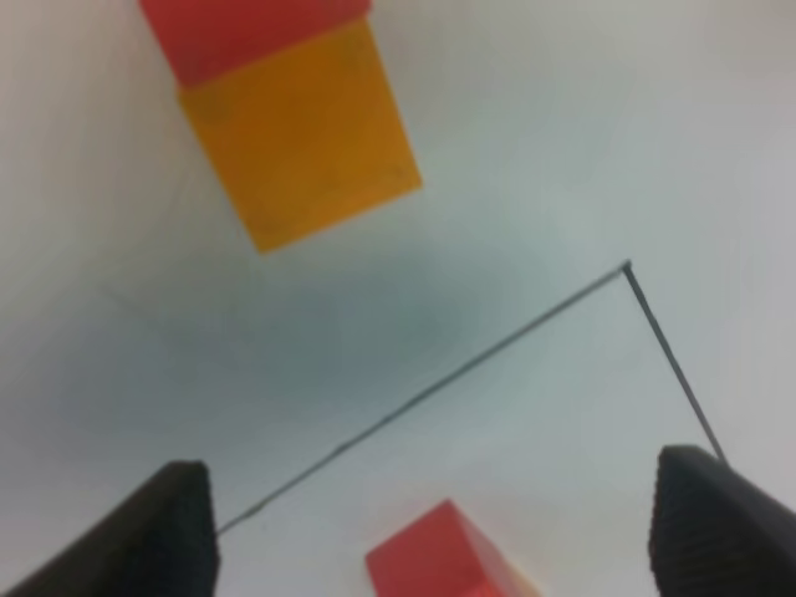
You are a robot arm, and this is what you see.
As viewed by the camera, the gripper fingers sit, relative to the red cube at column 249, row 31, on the right.
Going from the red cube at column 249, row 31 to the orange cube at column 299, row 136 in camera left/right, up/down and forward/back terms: 0.3 in right, 0.7 in down and 0.4 in forward.
